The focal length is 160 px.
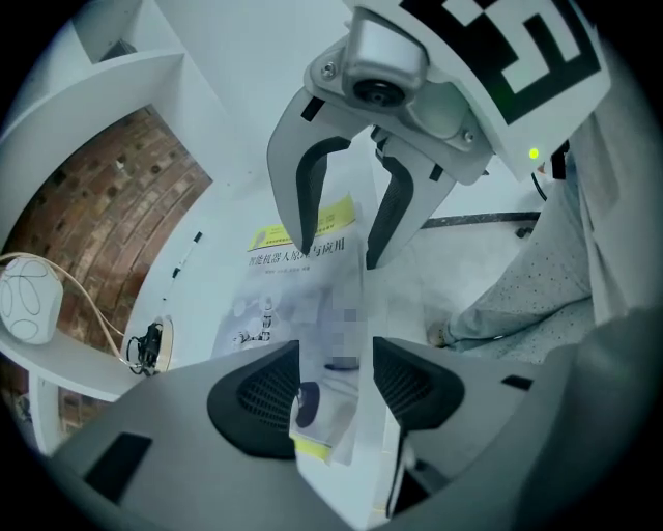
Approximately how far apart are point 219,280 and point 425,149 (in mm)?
361

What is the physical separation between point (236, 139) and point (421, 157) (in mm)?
577

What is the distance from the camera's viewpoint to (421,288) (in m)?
0.784

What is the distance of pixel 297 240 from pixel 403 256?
0.908 metres

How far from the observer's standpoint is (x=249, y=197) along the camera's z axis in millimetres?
411

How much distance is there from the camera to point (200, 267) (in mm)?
331

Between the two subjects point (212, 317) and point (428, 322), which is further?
point (428, 322)

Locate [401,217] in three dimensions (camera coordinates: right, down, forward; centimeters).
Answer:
(5.0, -3.5, 10.9)

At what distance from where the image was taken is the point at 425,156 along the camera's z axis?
0.081m

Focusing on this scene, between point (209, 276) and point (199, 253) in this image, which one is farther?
point (199, 253)

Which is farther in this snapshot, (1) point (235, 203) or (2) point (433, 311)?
(2) point (433, 311)

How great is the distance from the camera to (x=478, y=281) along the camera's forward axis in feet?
2.263

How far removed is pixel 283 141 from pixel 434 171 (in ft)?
0.335

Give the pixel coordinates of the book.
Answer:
(301, 281)

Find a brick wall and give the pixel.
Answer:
(94, 198)

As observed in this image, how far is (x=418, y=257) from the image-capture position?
87.5 cm

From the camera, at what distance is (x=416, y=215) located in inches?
4.16

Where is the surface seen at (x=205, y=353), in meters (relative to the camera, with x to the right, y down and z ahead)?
(-0.205, 0.143, 0.189)

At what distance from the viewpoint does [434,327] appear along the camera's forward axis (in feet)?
2.143
